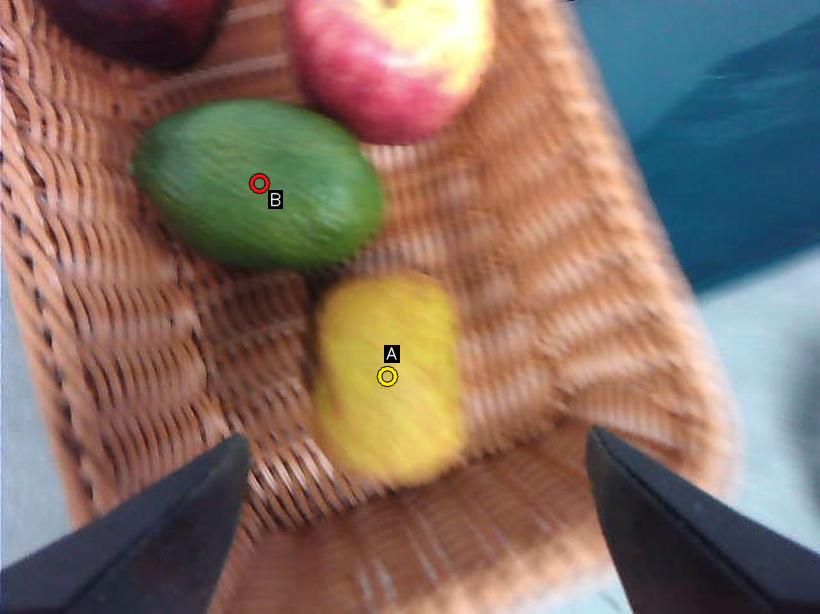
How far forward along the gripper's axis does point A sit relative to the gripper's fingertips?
Approx. 60 millimeters.
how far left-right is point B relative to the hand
I'd say 52 millimeters to the left.
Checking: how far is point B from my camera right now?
About 185 millimeters.
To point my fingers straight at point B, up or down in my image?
It has to go up to point at point B.
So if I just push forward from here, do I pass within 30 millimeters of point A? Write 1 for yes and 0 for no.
1
